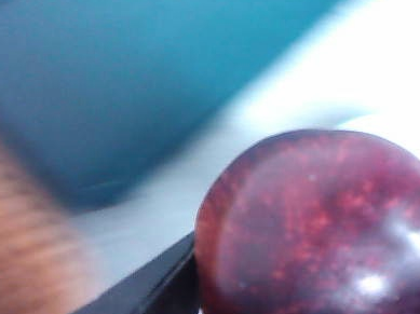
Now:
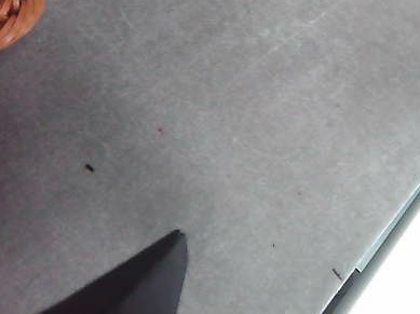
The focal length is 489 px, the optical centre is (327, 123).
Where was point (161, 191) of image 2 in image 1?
out of view
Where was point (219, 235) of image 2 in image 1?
out of view
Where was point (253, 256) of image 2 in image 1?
out of view
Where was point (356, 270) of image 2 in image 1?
out of view
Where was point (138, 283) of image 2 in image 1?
on the gripper
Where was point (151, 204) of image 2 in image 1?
out of view
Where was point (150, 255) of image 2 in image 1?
on the gripper
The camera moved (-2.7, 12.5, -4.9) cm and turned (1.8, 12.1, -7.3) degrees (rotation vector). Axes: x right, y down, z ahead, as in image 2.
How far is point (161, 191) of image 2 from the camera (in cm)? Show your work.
Same point in image 1: out of view, so can't triangulate
Depth by eye ≈ 28.0 cm
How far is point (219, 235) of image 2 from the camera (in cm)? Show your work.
Same point in image 1: out of view, so can't triangulate
Depth by eye ≈ 28.7 cm
